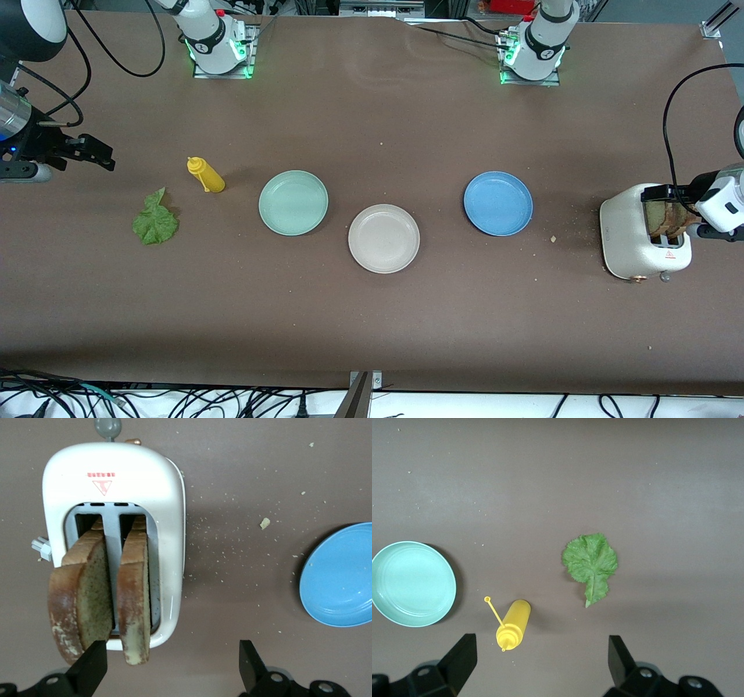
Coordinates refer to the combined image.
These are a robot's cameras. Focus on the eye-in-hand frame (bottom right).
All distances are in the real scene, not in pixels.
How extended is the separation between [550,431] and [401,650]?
0.63 meters

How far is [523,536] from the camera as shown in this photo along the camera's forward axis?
1.681 feet

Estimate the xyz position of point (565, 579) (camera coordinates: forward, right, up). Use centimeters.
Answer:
(52.7, 1.5, -4.9)

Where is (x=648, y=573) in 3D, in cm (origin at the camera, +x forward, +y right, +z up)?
(52.5, 20.8, -3.5)

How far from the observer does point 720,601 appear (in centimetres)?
53.5

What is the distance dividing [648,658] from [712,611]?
0.19 m

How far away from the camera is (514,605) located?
0.49 m

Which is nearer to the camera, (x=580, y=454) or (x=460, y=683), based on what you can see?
(x=460, y=683)

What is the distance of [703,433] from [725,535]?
0.23 metres

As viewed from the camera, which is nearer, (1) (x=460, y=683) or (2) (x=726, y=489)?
(1) (x=460, y=683)

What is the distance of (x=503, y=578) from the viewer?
0.53 m

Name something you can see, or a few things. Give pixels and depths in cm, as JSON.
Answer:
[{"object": "lettuce leaf", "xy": [591, 564], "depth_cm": 51.0}]

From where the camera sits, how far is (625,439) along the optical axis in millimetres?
485

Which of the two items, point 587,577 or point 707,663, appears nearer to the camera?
point 587,577

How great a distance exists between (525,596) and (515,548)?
116 millimetres

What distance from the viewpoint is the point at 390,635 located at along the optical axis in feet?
1.78

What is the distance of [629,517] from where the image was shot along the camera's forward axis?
19.99 inches

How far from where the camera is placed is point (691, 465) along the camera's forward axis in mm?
493
